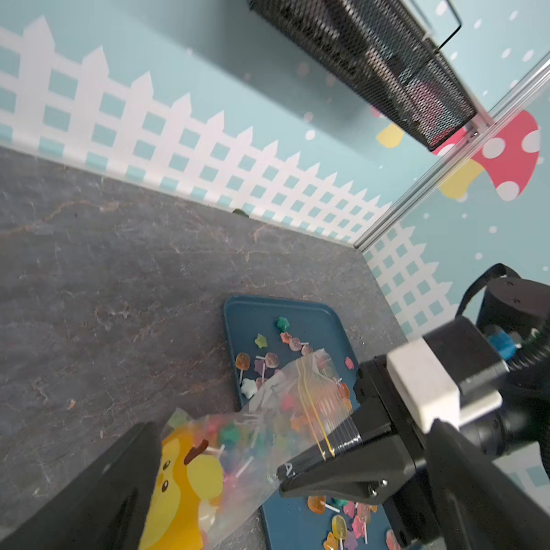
how should u move the fingers to reach the blue tray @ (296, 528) (side, height, depth)
In inches, please. No need to be exact. Write numbers in words.
Answer:
right zero inches; down thirteen inches; forward five inches
